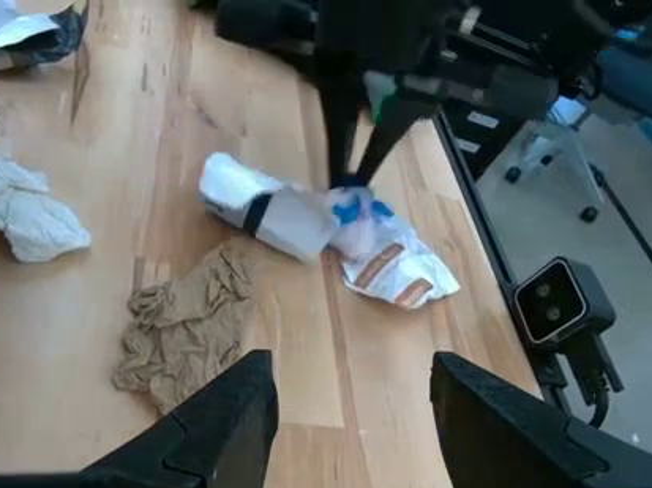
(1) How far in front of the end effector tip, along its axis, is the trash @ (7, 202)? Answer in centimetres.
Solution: roughly 12.3 centimetres
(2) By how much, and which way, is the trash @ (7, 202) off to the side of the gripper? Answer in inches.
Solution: left by 5.6 inches
